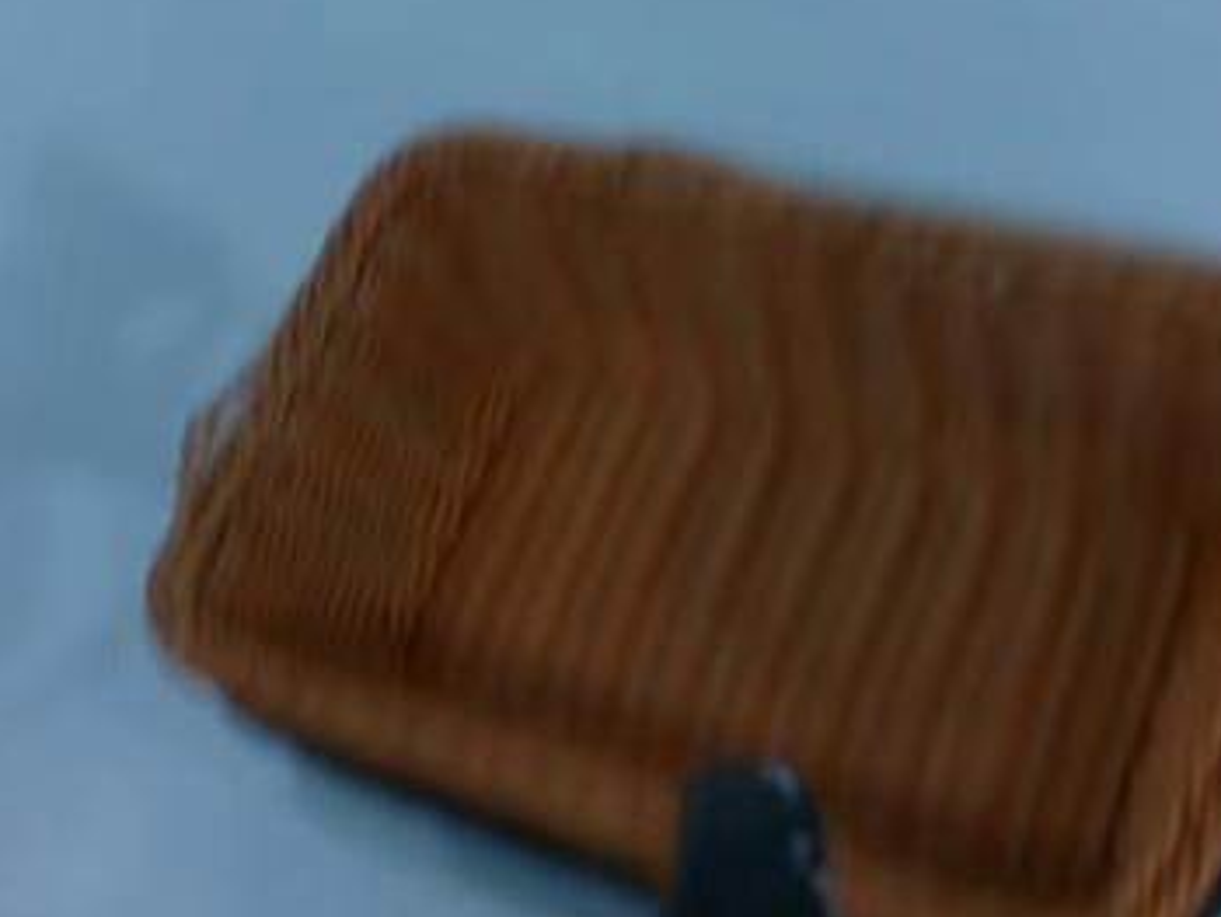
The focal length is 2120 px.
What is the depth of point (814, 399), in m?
0.674
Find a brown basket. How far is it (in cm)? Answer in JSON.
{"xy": [793, 486], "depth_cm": 68.1}
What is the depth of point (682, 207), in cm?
62.5
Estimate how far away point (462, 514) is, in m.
0.706
